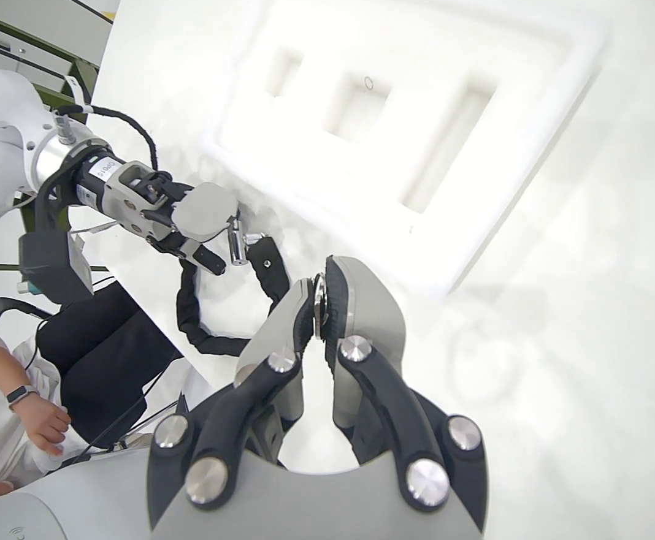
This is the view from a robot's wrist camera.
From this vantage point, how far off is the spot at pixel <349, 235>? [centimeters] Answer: 24.0 cm
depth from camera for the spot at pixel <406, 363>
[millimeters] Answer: 265 mm
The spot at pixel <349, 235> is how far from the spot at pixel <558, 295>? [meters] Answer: 0.164 m
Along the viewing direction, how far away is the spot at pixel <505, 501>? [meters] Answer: 0.225 m
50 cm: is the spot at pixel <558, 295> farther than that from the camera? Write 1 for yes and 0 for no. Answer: 0
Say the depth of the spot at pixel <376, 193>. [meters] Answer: 0.238 m
